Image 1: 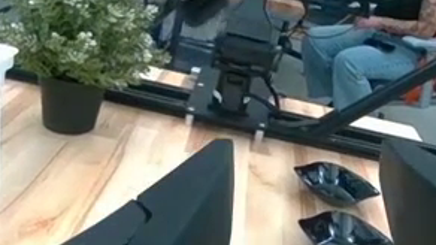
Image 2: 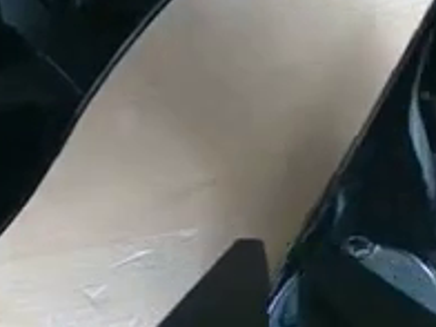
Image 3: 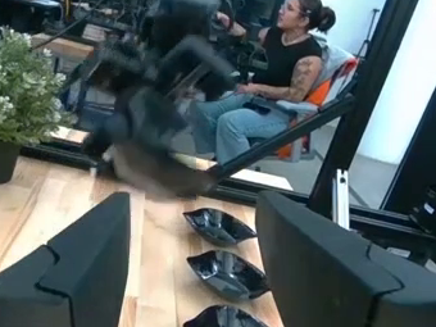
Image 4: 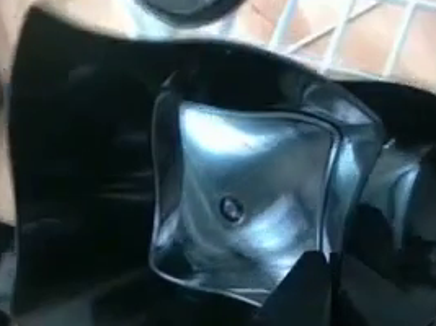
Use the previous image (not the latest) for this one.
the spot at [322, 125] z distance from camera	716 millimetres.
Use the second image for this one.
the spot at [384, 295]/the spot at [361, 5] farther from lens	The spot at [361, 5].
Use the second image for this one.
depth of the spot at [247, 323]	77 millimetres.
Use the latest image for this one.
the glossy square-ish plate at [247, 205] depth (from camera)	129 millimetres.
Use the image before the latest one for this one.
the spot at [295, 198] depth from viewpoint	816 millimetres.
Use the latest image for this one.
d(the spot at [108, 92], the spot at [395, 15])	293 millimetres.
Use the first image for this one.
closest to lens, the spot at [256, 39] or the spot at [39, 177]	The spot at [39, 177].
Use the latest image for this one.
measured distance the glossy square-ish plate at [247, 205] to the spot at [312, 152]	21 millimetres.
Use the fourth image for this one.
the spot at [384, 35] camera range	373 millimetres.
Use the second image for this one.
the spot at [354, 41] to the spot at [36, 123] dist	52 millimetres.
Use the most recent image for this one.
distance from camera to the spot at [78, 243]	143 millimetres.
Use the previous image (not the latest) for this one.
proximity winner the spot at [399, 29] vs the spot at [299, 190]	The spot at [399, 29].
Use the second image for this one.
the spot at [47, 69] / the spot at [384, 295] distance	59 millimetres.
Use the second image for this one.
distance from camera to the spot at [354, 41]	115 millimetres.
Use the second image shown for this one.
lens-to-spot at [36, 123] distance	110 millimetres.
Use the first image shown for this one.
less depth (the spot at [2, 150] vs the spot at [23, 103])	The spot at [2, 150].
